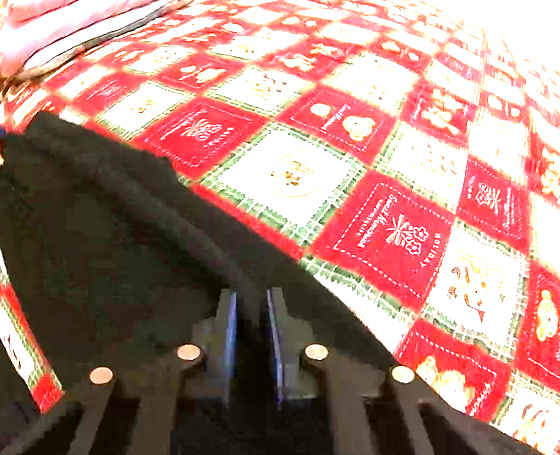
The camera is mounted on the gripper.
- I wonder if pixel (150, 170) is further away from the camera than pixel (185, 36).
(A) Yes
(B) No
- B
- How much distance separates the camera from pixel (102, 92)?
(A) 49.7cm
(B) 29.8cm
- B
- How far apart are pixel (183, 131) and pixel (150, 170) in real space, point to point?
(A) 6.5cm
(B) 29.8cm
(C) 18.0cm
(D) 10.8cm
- A
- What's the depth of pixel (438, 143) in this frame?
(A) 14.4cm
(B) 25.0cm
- B
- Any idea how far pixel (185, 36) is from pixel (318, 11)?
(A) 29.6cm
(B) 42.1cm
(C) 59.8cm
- A
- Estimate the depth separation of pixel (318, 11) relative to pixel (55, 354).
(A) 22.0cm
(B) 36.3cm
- B
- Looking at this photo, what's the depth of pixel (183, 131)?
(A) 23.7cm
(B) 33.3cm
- A
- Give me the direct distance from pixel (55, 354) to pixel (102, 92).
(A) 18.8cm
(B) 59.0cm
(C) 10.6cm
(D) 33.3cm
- D
